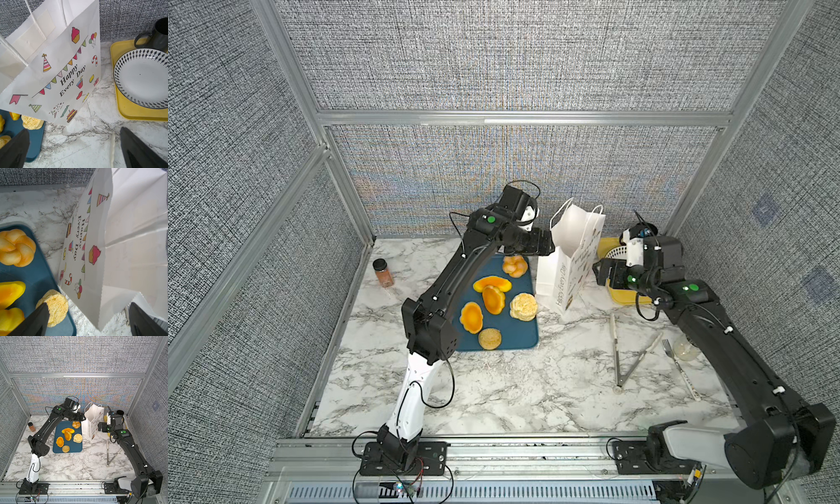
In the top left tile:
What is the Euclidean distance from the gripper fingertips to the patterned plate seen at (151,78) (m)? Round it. About 0.37 metres.
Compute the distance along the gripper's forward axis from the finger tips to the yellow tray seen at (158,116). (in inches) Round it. About 6 inches along the axis.
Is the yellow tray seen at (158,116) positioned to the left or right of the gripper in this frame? That's right.
